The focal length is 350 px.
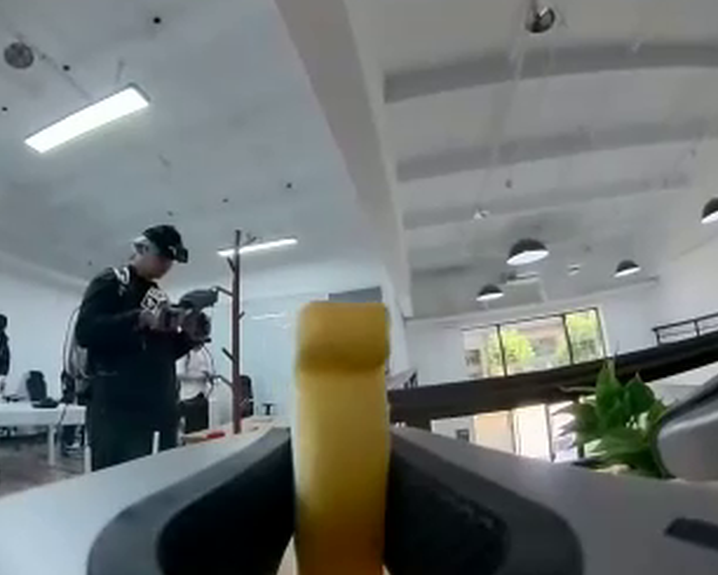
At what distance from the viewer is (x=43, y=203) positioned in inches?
159.91

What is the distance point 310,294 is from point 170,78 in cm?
411.0

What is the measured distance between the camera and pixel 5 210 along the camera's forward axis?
3.69m

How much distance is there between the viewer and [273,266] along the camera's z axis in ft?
20.77

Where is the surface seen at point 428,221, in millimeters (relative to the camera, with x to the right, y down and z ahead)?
(1230, -1151, 6153)

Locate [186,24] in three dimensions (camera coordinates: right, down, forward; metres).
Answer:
(-1.365, -2.124, 2.224)

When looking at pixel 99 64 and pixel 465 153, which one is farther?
pixel 465 153

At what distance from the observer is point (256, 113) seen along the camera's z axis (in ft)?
11.35

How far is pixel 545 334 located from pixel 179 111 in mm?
7523

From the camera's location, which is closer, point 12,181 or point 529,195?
point 12,181

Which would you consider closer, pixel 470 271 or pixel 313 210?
pixel 313 210

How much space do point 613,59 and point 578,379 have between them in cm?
428.6

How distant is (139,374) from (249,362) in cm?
472.8

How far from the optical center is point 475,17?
2632 mm

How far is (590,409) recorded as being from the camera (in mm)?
503

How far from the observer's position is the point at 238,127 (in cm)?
362.1

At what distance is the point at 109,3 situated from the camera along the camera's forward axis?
181.0 centimetres

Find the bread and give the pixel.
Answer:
(343, 486)
